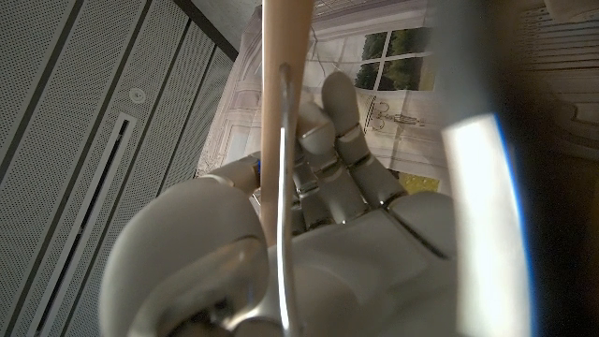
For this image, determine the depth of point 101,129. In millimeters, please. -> 1029 mm.
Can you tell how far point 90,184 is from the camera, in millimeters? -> 1041 mm.
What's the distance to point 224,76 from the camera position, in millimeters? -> 1514 mm.
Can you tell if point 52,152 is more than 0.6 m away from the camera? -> Yep.
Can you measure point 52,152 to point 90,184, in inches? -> 7.6 in.
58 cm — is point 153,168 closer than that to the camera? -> Nope.
